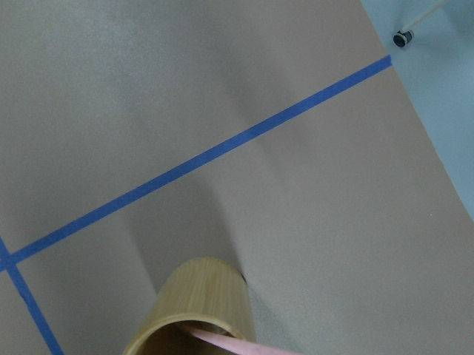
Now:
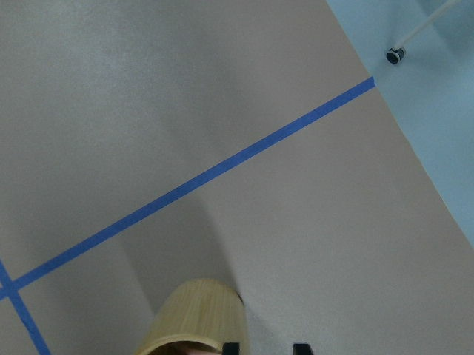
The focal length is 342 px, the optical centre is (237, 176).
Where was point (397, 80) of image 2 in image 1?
[403, 65]
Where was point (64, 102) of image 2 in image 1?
[66, 70]
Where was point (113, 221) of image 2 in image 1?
[115, 196]
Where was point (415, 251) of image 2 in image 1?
[422, 236]
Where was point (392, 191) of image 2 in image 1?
[403, 175]
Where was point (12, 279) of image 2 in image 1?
[11, 252]
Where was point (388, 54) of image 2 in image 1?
[395, 37]
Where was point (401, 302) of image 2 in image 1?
[405, 287]
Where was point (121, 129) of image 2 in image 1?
[125, 101]
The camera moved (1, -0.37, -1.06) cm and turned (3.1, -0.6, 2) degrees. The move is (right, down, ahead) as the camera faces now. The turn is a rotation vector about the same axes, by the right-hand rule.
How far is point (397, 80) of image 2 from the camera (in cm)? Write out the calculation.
In image 1: (403, 65)
Lens distortion: small
Corrected for the turn = (403, 65) rotated by (-3.1, 0.6, -2) degrees = (401, 79)
Disparity in x = 401 − 397 = 4 px, too small to triangulate
Depth ≈ 121.2 cm
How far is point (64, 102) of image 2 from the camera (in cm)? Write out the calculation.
In image 1: (66, 70)
Lens distortion: small
Corrected for the turn = (66, 70) rotated by (-3.1, 0.6, -2) degrees = (70, 96)
Disparity in x = 70 − 64 = 6 px, too small to triangulate
Depth ≈ 32.9 cm
